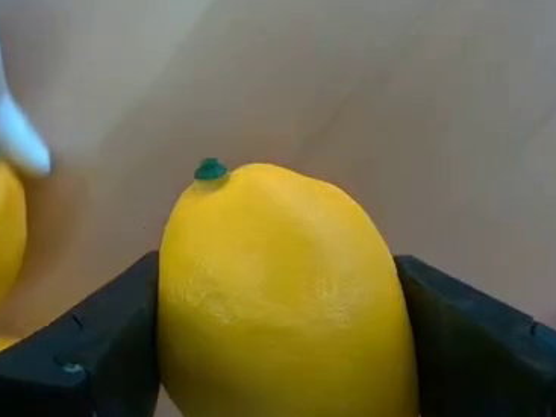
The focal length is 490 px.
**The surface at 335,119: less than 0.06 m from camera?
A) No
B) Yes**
A)

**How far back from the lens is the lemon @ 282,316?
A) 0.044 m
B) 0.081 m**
B)

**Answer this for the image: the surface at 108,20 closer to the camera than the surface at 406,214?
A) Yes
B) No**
A)

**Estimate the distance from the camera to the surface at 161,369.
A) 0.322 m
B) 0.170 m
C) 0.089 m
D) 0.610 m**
C)

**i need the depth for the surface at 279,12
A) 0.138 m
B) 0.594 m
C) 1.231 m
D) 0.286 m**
A)

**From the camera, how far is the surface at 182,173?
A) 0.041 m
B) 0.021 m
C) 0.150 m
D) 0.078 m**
C)

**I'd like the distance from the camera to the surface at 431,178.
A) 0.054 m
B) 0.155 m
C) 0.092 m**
B)

